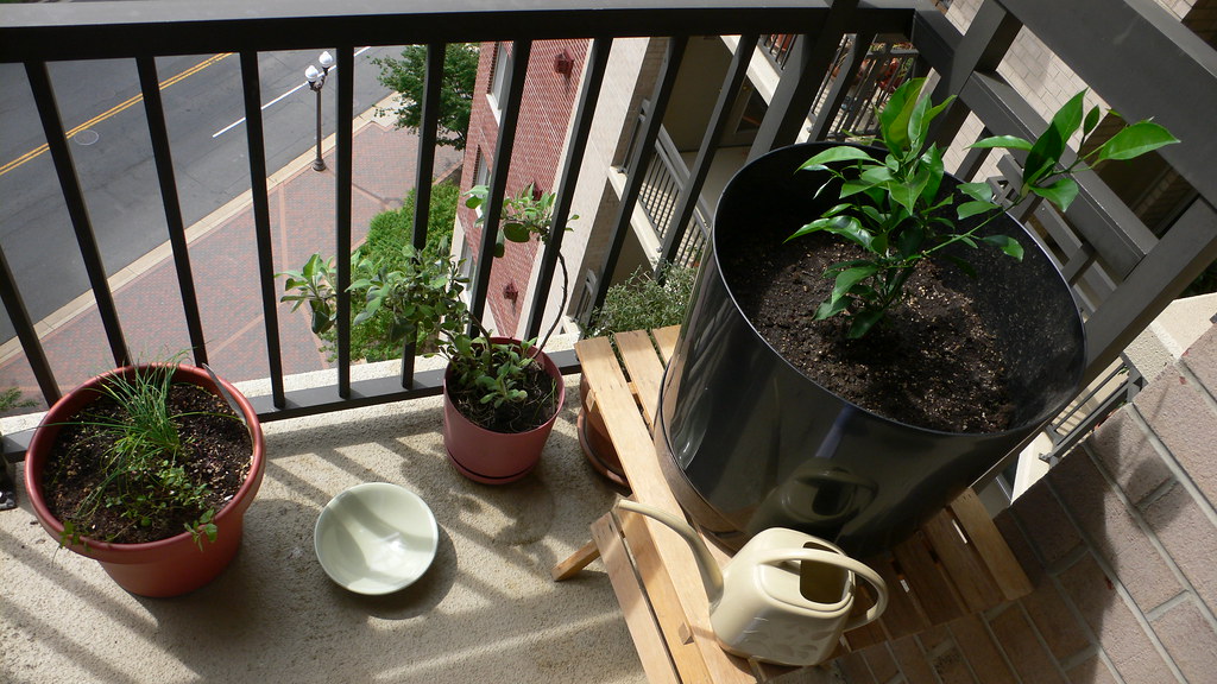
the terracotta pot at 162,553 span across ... 27.9 centimeters
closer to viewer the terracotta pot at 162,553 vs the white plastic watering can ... The white plastic watering can
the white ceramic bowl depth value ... 147.3 centimeters
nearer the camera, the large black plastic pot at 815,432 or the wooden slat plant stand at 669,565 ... The large black plastic pot
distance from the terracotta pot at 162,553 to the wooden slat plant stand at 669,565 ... 58.5 centimeters
